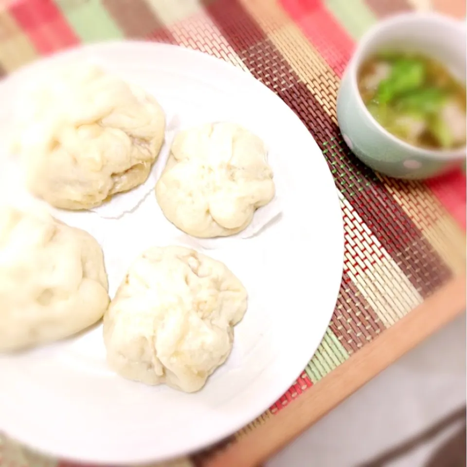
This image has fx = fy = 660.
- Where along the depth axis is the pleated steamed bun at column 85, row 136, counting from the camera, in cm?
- About 38.5 cm.
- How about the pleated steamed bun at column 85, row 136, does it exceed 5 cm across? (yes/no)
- Yes.
